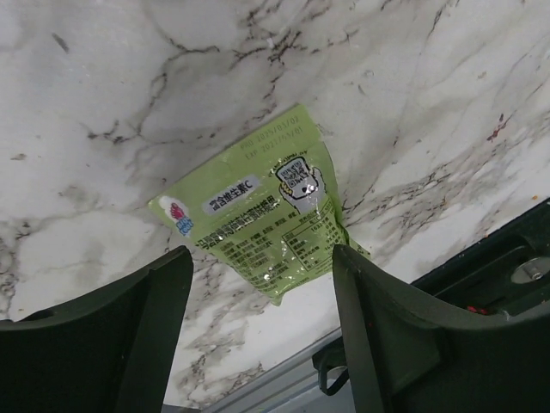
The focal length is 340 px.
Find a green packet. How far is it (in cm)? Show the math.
Pixel: (259, 206)
Edge pixels: (223, 151), (304, 282)
Apparent size = √((304 − 223)² + (282 − 151)²) = 154 px
Real size ≈ 7.9 cm
Depth = focal length × real size / apparent size = 340 × 7.9 / 154 = 17.4 cm
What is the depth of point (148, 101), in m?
0.132
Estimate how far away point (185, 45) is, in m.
0.120
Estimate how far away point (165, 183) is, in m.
0.159
